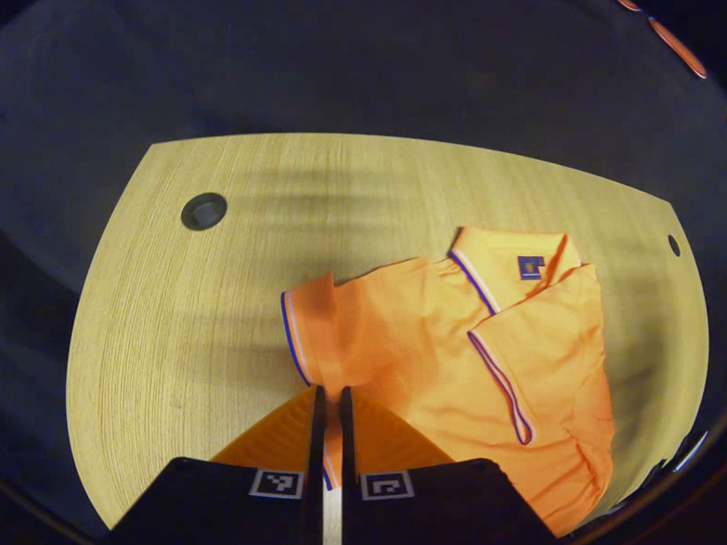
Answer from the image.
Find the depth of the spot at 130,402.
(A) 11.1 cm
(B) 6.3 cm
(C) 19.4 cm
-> C
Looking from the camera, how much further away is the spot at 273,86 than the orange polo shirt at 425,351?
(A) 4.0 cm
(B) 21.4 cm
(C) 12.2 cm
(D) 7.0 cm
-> A
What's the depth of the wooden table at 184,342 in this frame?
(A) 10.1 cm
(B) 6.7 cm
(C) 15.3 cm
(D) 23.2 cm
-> D
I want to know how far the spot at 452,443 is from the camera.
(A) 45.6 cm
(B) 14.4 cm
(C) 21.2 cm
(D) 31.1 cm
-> C
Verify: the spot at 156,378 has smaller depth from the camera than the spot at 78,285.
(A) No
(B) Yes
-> B
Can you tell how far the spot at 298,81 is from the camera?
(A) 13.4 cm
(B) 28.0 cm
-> B
